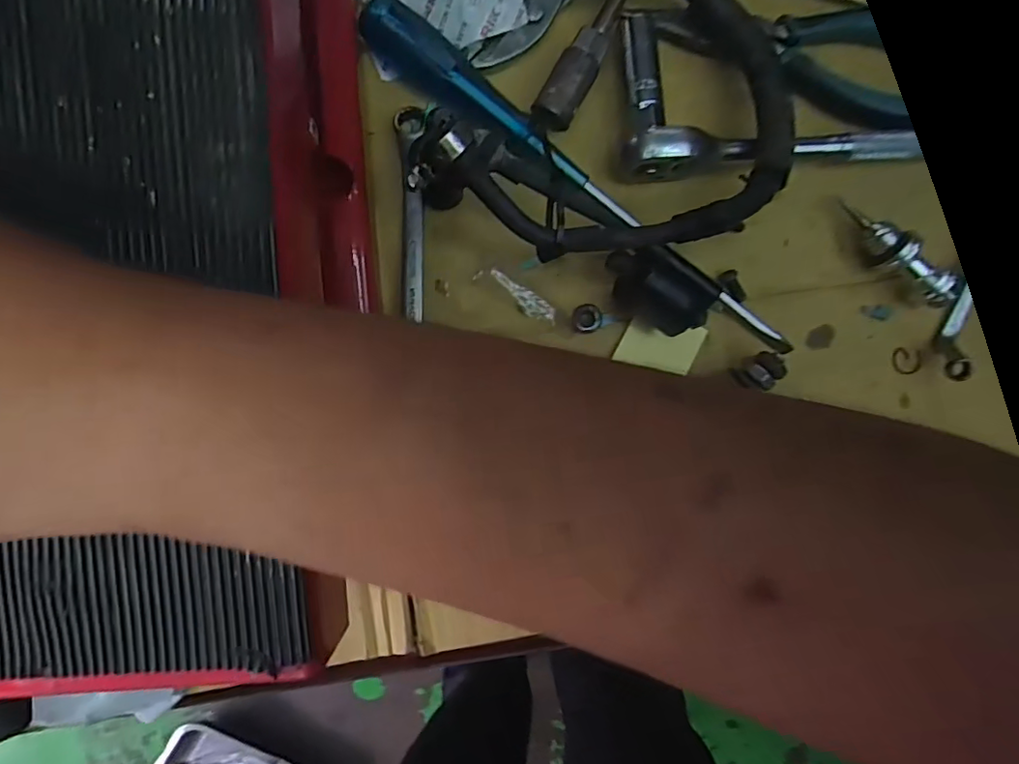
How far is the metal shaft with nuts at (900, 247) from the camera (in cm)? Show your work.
Edge pixels: (840, 205), (960, 282)
Physical size ≈ 8.1 cm
Size in the image = sqrt((960 - 840)^2 + (282 - 205)^2) = 143 px
Focal length ≈ 570 px
Depth = focal length * physical size / size in the image = 570 * 8.1 / 143 = 32.3 cm
